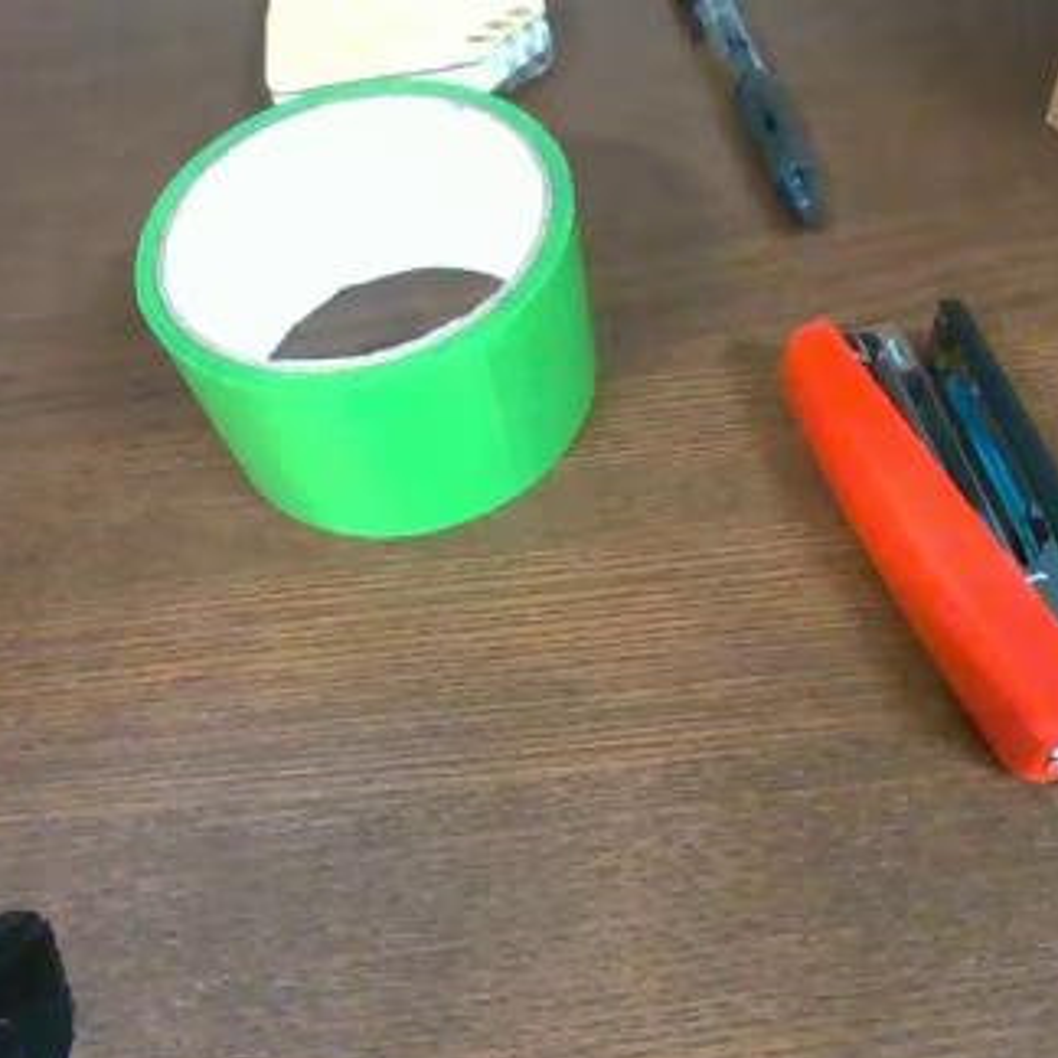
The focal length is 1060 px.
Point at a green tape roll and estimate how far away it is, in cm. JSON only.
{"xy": [386, 177], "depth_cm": 24.6}
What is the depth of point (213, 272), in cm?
22.5
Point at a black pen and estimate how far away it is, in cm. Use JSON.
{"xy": [765, 102], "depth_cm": 28.2}
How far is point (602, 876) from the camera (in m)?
0.192
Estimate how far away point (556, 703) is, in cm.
20.9
